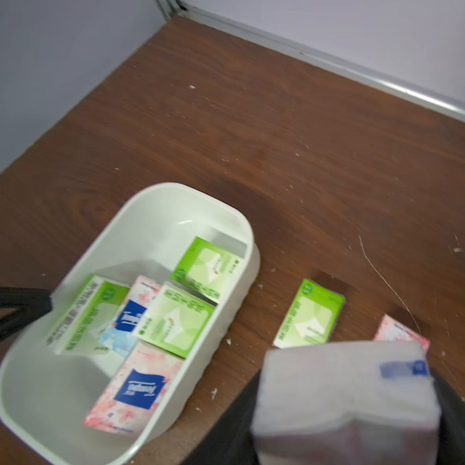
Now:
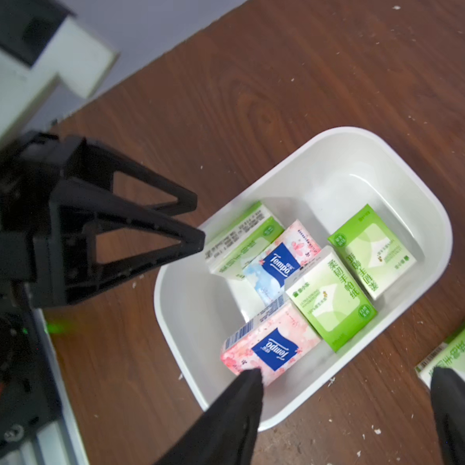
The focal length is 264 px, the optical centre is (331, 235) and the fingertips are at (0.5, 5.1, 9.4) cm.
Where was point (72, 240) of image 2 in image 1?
out of view
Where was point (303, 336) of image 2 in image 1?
[165, 365]
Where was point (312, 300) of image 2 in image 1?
[160, 330]
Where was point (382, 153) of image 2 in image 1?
[190, 195]
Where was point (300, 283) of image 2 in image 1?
[143, 321]
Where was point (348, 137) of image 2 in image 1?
[156, 193]
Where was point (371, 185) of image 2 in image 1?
[204, 221]
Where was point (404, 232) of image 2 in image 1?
[239, 244]
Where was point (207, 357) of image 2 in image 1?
[76, 432]
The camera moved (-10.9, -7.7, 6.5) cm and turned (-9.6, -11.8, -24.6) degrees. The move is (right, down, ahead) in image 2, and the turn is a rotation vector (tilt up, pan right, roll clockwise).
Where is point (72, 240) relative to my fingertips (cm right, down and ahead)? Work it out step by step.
Same point in image 1: out of view, so can't triangulate
Depth: about 14.3 cm
Right of the camera = (x - centre x) * depth / focal length = (72 - 331) * 14.3 / 264 = -14.0 cm
Down from the camera = (y - centre y) * depth / focal length = (240 - 235) * 14.3 / 264 = 0.3 cm
From the fingertips = (right, down, depth) - fingertips = (-14.0, 0.3, 14.3) - (0.5, 5.1, 9.4) = (-14.5, -4.8, 4.9) cm
Between the fingers? no
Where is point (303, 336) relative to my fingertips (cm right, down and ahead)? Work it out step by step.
Same point in image 1: (165, 365)
Lens distortion: small
With the camera's turn undone = (165, 365) rotated by (9.6, 11.8, 24.6) degrees = (213, 247)
Disparity in x = 213 - 303 = -90 px
Pixels from centre = 213 - 331 = -118 px
Depth = (focal length * move right - pixels from centre * move ahead) / disparity = (264 * (-10.9) - (-118) * 6.5) / (-90) = (-2877.6 - (-767)) / (-90) = -2110.6 / (-90) = 23.5 cm
Right of the camera: about -2.5 cm
Down from the camera: about 8.4 cm
From the fingertips = (right, down, depth) - fingertips = (-2.5, 8.4, 23.5) - (0.5, 5.1, 9.4) = (-3.0, 3.3, 14.1) cm
Between the fingers? no
